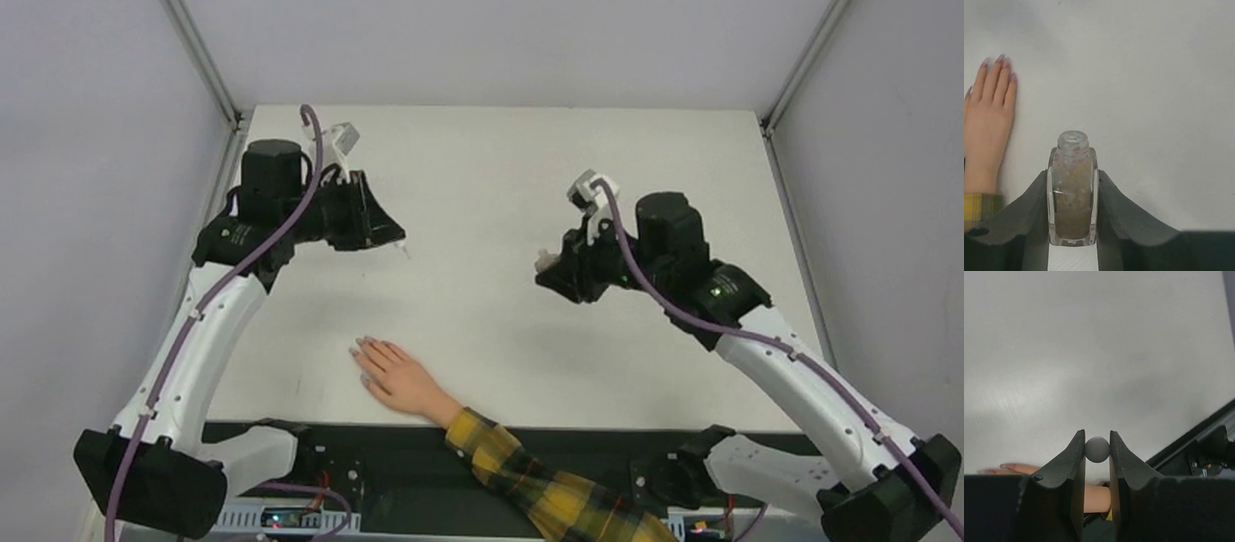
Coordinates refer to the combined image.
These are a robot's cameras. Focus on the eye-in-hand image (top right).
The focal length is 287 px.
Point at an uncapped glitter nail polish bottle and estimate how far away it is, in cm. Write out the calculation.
Pixel: (1074, 185)
Edge pixels: (1073, 130), (1073, 246)
Size in the image = 246 - 130 = 116 px
Actual size ≈ 4.8 cm
Depth = focal length × actual size / size in the image = 287 × 4.8 / 116 = 11.9 cm
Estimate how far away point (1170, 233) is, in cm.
7.2
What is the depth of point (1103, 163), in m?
0.38
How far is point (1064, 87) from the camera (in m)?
0.43
